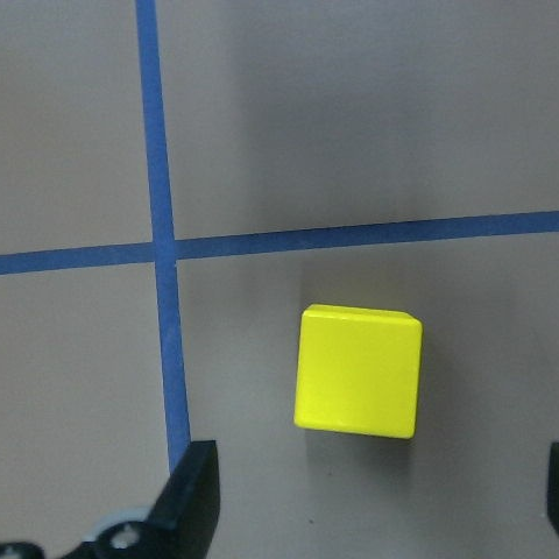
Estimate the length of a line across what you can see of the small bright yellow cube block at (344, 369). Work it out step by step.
Real span: about 5.1 cm
Edges: (297, 365), (420, 377)
Apparent span = sqrt((420 - 297)^2 + (377 - 365)^2) = 124 px
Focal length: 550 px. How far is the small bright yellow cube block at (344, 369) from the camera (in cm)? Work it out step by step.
Distance = focal length * real span / apparent span = 550 * 5.1 / 124 = 22.6 cm
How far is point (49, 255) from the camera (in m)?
0.280
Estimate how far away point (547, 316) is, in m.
0.272
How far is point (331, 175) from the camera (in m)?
0.273
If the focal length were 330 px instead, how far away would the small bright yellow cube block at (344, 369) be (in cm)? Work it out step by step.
Distance = focal length * real span / apparent span = 330 * 5.1 / 124 = 13.6 cm
